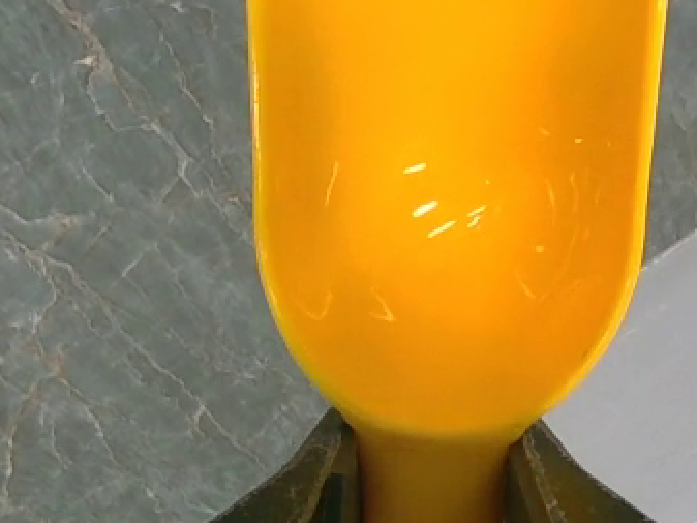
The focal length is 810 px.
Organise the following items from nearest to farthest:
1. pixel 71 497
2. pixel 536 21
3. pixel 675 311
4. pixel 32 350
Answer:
pixel 536 21 < pixel 32 350 < pixel 71 497 < pixel 675 311

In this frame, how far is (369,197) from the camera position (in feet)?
0.36

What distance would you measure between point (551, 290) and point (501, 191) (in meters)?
0.02

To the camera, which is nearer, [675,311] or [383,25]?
[383,25]

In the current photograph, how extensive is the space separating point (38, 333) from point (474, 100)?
0.34m

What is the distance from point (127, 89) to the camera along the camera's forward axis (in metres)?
0.38

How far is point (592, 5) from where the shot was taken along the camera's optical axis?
0.10m

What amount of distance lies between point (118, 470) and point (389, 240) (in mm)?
383

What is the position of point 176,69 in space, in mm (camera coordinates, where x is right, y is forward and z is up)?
(-77, 384, 87)

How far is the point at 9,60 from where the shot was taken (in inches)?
13.74

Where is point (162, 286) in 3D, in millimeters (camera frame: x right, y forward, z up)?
(-93, 423, -13)

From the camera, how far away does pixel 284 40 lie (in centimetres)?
11.1

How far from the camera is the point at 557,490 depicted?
0.318ft

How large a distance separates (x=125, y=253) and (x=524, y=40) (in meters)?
0.33

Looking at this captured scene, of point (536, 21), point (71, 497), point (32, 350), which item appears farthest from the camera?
point (71, 497)

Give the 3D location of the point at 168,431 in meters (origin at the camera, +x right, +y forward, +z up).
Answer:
(-0.099, 0.459, -0.095)

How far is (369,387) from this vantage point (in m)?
0.12

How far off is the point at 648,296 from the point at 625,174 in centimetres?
58.9

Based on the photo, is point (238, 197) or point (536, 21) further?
point (238, 197)

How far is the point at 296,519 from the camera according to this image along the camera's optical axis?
90mm

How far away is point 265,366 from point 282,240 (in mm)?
365

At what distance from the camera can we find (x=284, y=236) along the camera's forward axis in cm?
11.8

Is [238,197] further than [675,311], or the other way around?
[675,311]
